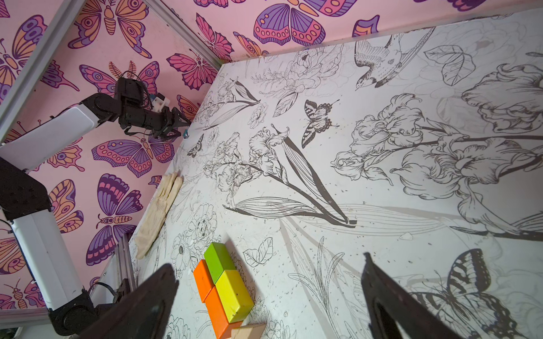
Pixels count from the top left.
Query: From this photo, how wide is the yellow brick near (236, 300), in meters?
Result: 0.041 m
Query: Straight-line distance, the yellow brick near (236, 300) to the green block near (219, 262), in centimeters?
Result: 6.8 cm
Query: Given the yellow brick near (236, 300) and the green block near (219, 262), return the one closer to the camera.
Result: the yellow brick
